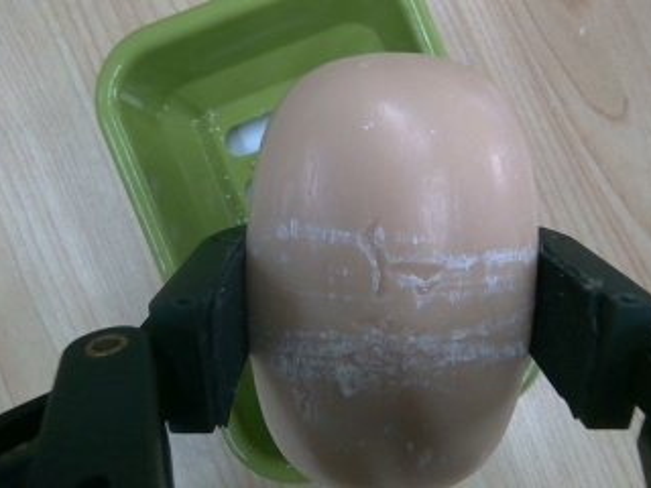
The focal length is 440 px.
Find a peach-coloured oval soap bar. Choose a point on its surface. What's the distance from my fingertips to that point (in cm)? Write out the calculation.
Where the fingertips would meet: pixel (394, 269), depth ≈ 11.2 cm
Peach-coloured oval soap bar: pixel (391, 238), depth ≈ 7.4 cm
Ahead = object depth - fingertip depth = 7.4 - 11.2 = -3.8 cm
Right of the fingertips ≈ -0.3 cm
Down from the fingertips ≈ -0.7 cm
Total distance = sqrt(ahead^2 + right^2 + down^2) = sqrt((-3.8)^2 + (-0.3)^2 + (-0.7)^2) = 3.9 cm
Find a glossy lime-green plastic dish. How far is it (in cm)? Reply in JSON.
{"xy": [202, 72], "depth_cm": 13.0}
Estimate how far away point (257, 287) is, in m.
0.085
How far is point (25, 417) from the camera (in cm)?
6.1
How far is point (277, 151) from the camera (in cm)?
8.1
